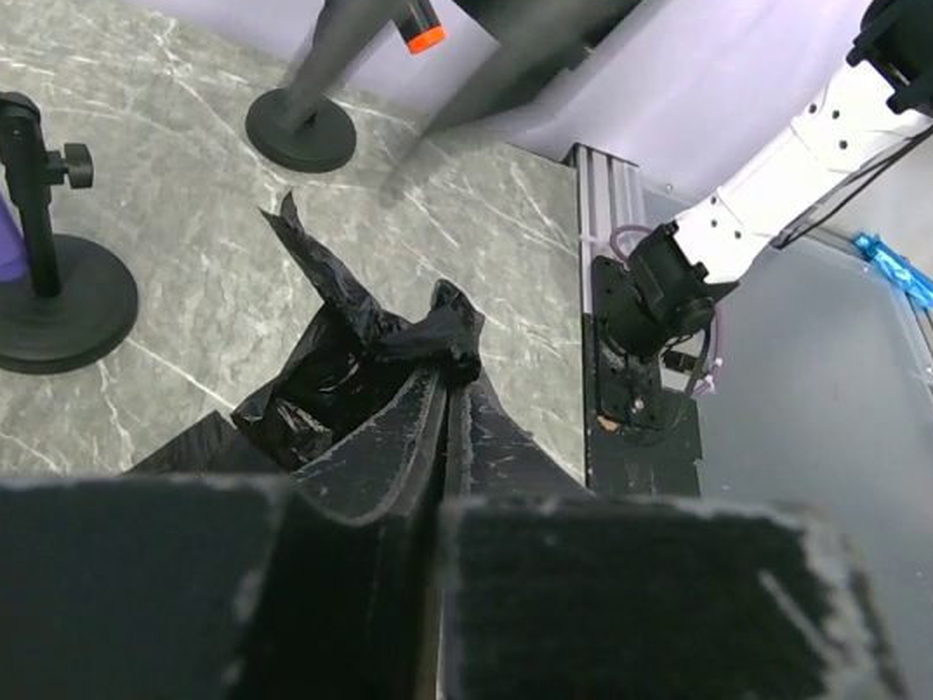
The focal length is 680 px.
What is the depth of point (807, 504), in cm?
66.7
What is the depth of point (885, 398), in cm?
81.8
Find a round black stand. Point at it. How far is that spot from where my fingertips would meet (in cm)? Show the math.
Where the fingertips would meet: pixel (455, 368), depth ≈ 14.9 cm
Round black stand: pixel (317, 148), depth ≈ 67.6 cm
Forward = object depth − fingertip depth = 67.6 − 14.9 = 52.7 cm
Right of the fingertips ≈ -15.9 cm
Down from the fingertips ≈ -15.6 cm
Distance = √(forward² + right² + down²) = √(52.7² + (-15.9)² + (-15.6)²) = 57.2 cm
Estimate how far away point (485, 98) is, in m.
0.189
